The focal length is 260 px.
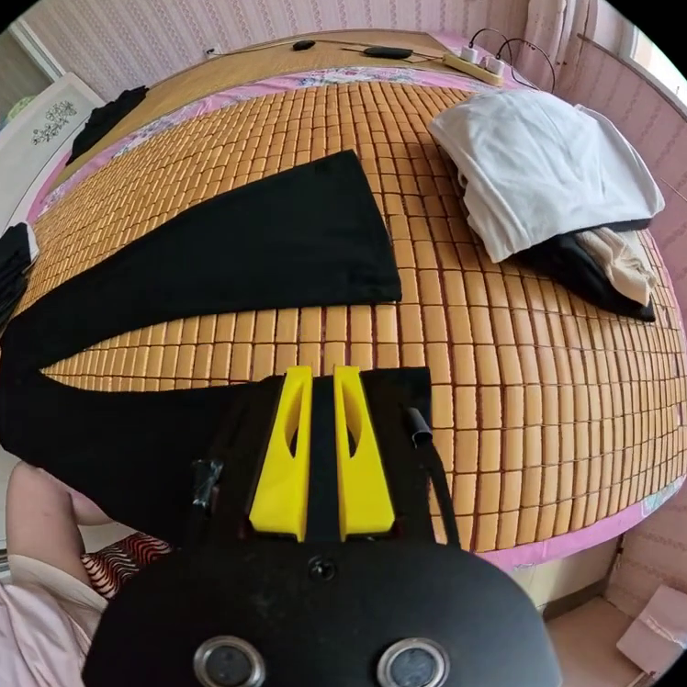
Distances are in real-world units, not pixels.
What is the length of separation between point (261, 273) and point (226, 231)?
101mm

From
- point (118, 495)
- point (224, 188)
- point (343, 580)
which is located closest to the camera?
point (343, 580)

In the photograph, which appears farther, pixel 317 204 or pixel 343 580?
pixel 317 204

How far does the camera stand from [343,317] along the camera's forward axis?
0.888ft

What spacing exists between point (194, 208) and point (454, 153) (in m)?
0.394

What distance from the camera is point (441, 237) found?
29.1 cm

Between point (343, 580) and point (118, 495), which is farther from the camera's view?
point (118, 495)

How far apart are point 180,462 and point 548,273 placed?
49.8cm

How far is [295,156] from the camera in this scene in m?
0.369

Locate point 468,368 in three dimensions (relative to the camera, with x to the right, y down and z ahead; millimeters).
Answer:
(126, 23, 242)

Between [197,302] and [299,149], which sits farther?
[299,149]

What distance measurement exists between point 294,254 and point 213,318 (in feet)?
0.403

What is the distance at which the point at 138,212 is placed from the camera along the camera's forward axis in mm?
387

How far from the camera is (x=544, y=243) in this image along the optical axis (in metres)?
0.218

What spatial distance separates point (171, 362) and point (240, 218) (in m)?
0.218

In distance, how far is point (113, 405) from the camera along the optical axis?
0.871ft

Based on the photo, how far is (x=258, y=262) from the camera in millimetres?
299

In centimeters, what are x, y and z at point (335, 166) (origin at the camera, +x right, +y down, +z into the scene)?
(-0.8, -26.6, 34.1)

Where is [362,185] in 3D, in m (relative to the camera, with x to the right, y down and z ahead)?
(0.028, -0.219, 0.324)

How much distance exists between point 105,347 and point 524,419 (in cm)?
56.7

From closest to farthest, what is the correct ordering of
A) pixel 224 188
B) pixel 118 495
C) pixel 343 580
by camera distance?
pixel 343 580 < pixel 118 495 < pixel 224 188

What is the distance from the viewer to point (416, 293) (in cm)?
27.1

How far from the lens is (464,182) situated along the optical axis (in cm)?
28.3
